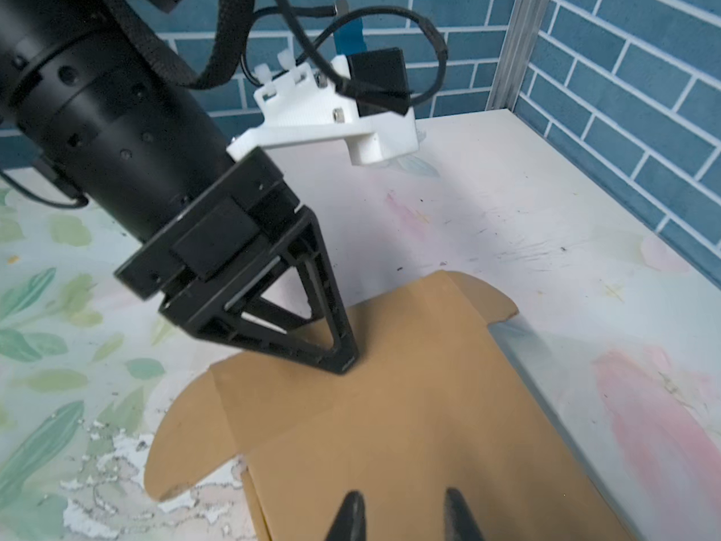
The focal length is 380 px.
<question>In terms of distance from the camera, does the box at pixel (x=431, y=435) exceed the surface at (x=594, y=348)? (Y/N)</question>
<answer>N</answer>
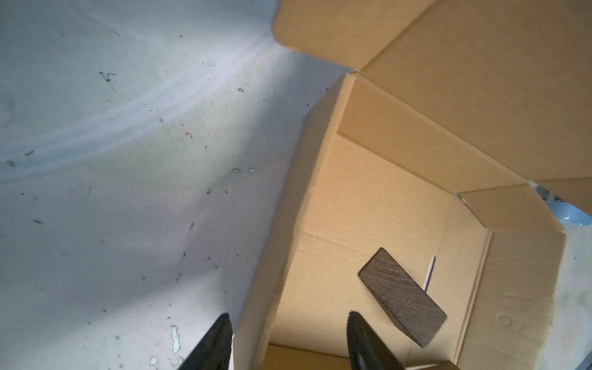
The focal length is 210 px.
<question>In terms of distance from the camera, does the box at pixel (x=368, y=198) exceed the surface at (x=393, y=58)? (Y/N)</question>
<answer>Y</answer>
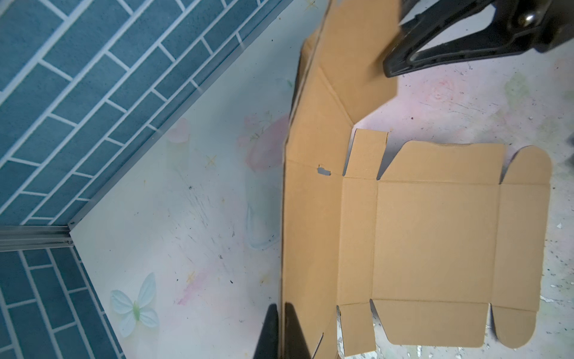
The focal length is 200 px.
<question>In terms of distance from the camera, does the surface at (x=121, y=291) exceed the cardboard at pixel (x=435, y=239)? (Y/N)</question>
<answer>Y</answer>
